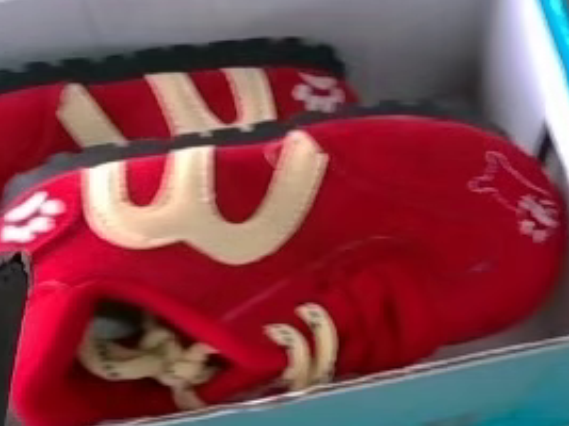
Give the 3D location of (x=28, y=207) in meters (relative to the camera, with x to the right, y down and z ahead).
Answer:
(-0.059, -0.001, 0.193)

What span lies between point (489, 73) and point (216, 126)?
83 mm

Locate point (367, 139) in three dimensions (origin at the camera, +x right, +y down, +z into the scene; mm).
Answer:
(19, -17, 201)

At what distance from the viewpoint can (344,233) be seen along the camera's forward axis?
19.8 cm

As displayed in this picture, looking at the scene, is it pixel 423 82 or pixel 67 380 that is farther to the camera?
pixel 423 82

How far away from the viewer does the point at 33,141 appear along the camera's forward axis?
22.5 cm

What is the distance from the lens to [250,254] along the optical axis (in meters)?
0.19

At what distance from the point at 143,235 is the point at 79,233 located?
0.01m

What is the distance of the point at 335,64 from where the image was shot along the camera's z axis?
24.5cm

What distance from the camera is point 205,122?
0.738 ft

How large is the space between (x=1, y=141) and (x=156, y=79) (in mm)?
45

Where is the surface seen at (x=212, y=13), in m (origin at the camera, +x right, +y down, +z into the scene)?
(-0.020, -0.055, 0.232)

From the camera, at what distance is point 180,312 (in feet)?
0.61

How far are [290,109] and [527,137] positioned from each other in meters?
0.06

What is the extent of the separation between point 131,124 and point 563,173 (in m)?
0.11

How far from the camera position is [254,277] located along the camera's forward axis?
0.19m

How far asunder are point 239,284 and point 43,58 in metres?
0.10

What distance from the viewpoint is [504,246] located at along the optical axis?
0.20 meters

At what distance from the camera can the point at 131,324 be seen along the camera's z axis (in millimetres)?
194
